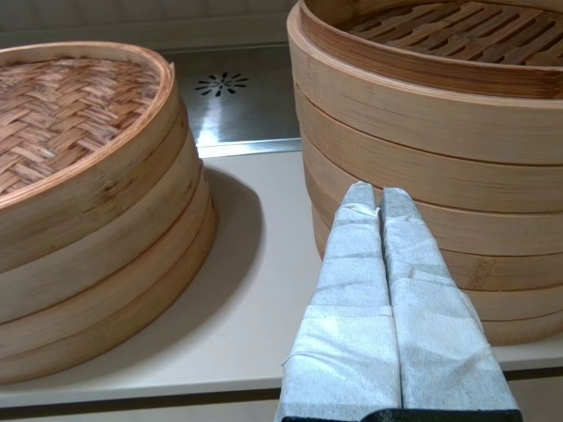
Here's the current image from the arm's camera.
(1) At what distance from the camera does the surface at (129, 363) appear?
Solution: Roughly 34.8 cm
(2) What's the camera depth reading for the paler tan woven lid at (11, 123)?
Solution: Roughly 33.3 cm
(3) Looking at this photo, what's the depth of the surface at (19, 123)?
Solution: Roughly 33.1 cm
(4) The surface at (32, 199) or the surface at (133, 127), farther from camera?
Solution: The surface at (133, 127)
(5) how far the surface at (133, 127) from the paler tan woven lid at (11, 123)
Solution: Roughly 9.1 cm
(6) Tell me the distance from the viewpoint to the surface at (72, 61).
Solution: Roughly 41.5 cm
(7) Is the surface at (393, 11) less than 70 cm away from where the picture was taken? Yes or no?
Solution: Yes
